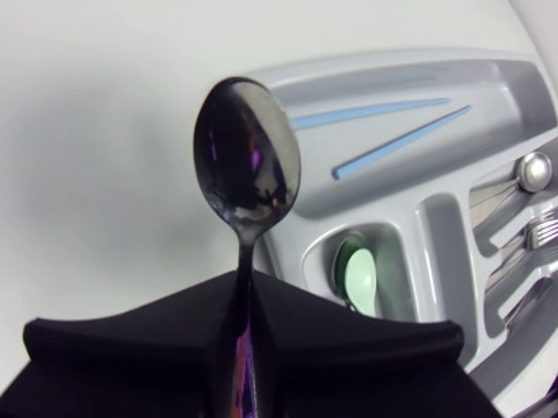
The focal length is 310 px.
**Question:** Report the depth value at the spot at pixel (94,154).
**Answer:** 15.3 cm

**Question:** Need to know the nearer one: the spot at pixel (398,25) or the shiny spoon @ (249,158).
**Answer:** The shiny spoon @ (249,158)

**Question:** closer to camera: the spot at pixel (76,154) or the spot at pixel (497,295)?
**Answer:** The spot at pixel (76,154)

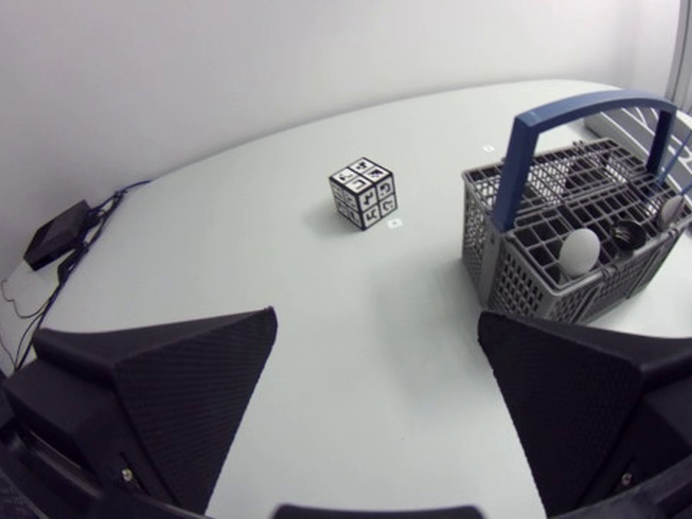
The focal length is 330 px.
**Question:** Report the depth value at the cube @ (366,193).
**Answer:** 39.0 cm

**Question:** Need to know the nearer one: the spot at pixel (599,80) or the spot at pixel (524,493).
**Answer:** The spot at pixel (524,493)

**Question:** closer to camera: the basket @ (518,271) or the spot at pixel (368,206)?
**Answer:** The basket @ (518,271)

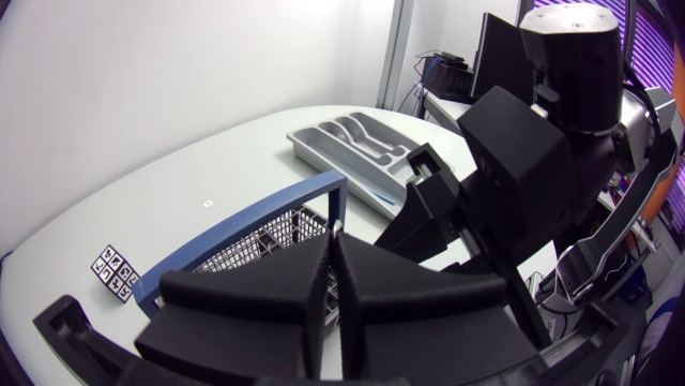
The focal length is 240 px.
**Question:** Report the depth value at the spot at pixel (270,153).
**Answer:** 61.3 cm

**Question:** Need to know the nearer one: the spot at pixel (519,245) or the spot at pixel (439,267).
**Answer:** The spot at pixel (519,245)

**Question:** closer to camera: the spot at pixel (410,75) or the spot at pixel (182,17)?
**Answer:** The spot at pixel (182,17)

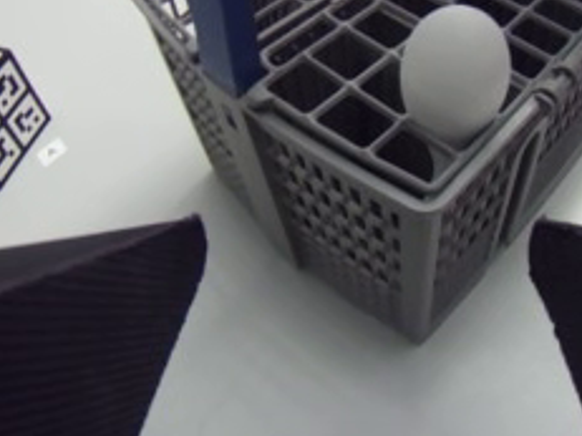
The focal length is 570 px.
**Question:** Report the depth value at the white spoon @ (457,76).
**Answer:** 12.5 cm

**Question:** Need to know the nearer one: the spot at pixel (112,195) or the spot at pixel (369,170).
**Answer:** The spot at pixel (369,170)

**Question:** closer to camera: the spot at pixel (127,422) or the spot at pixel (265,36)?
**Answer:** The spot at pixel (127,422)

